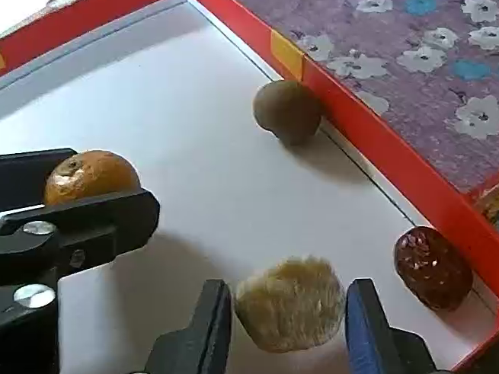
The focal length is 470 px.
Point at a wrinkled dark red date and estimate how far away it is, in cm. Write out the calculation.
Location: (430, 266)
Endpoints: (410, 290), (454, 247)
Size in the image = sqrt((454 - 410)^2 + (290 - 247)^2) = 62 px
Real size ≈ 1.8 cm
Distance from the camera = focal length * real size / size in the image = 470 * 1.8 / 62 = 13.6 cm
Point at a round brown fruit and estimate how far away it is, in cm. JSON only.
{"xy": [91, 173], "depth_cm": 14.1}
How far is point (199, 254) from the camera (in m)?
0.157
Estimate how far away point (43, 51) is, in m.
0.246
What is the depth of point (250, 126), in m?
0.193
